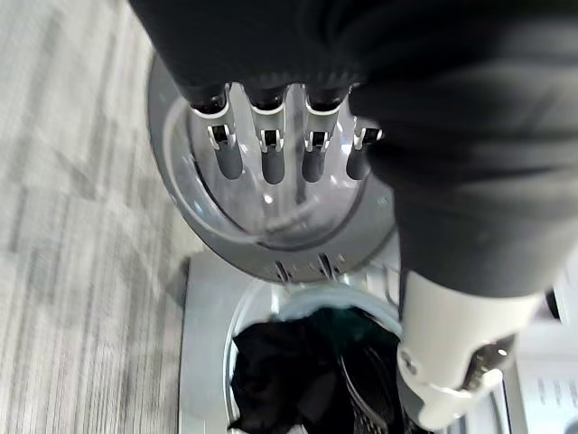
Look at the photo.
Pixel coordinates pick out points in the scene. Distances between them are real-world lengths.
- Any idea how far point column 405, row 218 is from point column 386, row 235? Answer in a sentence.
- The vector from point column 405, row 218 to point column 386, row 235 has a length of 12.8 in.
- is the camera less than 30 in away from point column 382, row 221
(yes/no)
- yes
- Camera-to-point column 563, row 282 range? Answer in a sentence.
- From the viewpoint of this photo, point column 563, row 282 is 12.4 in away.
- How far is point column 228, row 68 located from point column 412, row 282? Answer in a sentence.
- The actual distance between point column 228, row 68 and point column 412, row 282 is close to 2.7 in.
